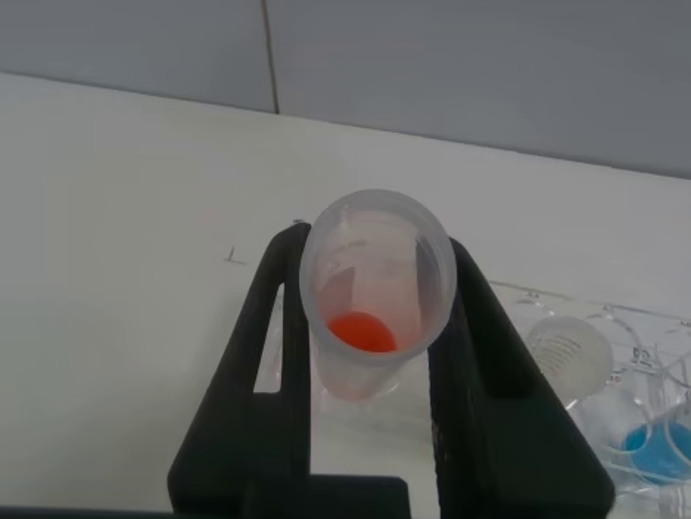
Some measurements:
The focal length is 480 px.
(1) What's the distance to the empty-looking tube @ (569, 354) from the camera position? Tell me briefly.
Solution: Its depth is about 7.4 inches.
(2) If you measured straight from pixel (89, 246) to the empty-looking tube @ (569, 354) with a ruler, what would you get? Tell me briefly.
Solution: approx 13.1 inches
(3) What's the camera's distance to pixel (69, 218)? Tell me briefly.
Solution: 14.6 inches.
